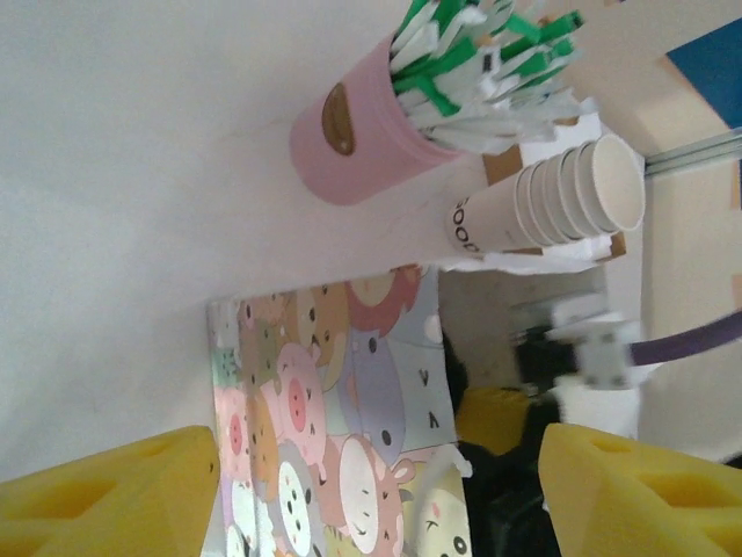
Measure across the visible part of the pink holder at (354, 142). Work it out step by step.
True span ≈ 9.2 cm
Edge pixels: (334, 87), (392, 185)
Span in the image = √((392 − 334)² + (185 − 87)²) = 114 px
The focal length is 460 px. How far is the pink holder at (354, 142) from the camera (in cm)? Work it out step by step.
Depth = focal length × true span ÷ span in the image = 460 × 9.2 ÷ 114 = 37.1 cm
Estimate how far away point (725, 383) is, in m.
0.73
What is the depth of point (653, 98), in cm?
75.2
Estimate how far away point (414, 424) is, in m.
0.17
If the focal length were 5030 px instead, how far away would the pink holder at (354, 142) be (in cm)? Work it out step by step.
Depth = focal length × true span ÷ span in the image = 5030 × 9.2 ÷ 114 = 405.9 cm
